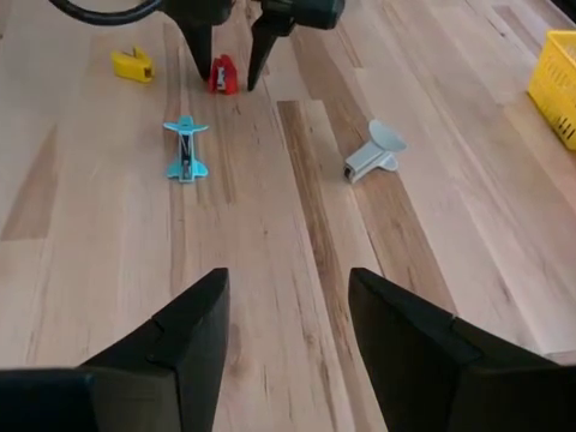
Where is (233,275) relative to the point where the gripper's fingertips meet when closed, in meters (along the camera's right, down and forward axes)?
(-0.039, 0.021, 0.149)

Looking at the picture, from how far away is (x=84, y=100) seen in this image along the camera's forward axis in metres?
0.34

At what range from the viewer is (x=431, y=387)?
68mm

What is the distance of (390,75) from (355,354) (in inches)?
11.52

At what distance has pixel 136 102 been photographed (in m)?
0.34

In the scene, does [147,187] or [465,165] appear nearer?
[147,187]

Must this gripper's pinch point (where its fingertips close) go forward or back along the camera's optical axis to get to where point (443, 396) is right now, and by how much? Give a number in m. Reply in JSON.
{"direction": "back", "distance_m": 0.044}

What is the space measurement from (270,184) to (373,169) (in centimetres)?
8.9

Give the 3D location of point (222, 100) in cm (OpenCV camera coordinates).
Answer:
(-6.1, -10.8, 35.6)

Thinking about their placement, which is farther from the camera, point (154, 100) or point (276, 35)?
point (154, 100)

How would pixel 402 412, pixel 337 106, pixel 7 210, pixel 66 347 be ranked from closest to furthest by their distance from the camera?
pixel 402 412
pixel 66 347
pixel 7 210
pixel 337 106

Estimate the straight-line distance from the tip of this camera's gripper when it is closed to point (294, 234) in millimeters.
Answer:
174

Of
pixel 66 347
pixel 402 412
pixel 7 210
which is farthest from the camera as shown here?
pixel 7 210

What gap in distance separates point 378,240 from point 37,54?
0.37 meters

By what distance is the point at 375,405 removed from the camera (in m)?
0.23

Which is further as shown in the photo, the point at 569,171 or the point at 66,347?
the point at 569,171

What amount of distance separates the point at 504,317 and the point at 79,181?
1.043 feet

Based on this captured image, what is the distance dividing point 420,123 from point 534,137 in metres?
0.11

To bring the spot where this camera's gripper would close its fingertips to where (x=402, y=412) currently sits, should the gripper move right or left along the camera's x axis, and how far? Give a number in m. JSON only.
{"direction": "right", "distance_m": 0.020}

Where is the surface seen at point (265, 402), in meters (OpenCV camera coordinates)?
(-0.013, 0.105, 0.218)

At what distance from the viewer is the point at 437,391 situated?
67 mm

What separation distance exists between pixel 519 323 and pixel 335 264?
0.13 meters

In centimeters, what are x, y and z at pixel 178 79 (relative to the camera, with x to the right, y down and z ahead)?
(-10.6, -13.1, 36.6)

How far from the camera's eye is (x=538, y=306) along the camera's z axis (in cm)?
27.6

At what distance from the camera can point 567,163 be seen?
1.189 feet

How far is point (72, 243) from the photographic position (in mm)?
256

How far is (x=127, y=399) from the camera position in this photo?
0.132ft
